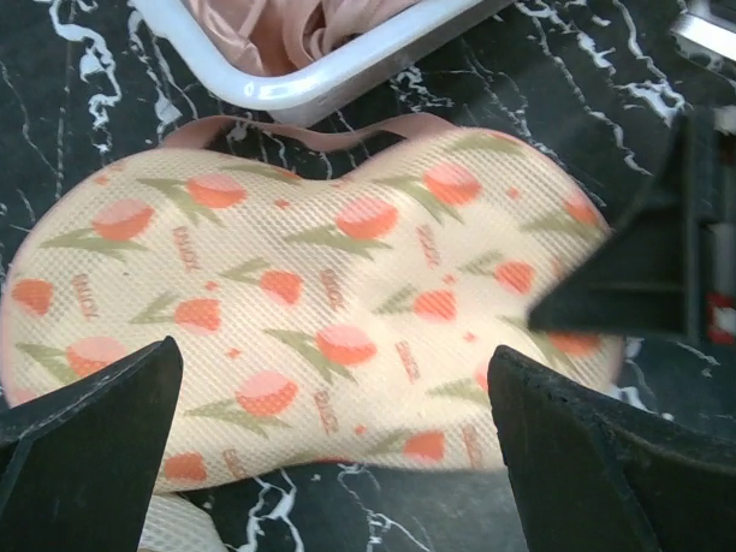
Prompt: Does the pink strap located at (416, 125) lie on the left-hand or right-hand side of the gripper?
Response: Pretty sure it's right.

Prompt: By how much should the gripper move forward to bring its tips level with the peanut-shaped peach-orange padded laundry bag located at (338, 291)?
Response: Approximately 9.2 centimeters.

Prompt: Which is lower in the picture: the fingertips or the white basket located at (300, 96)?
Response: In the picture, the fingertips appear lower than the white basket located at (300, 96).

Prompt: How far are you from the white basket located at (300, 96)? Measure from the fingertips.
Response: Distance is 11.9 centimeters.

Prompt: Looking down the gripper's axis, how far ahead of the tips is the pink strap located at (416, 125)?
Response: About 20.2 centimeters, forward only.

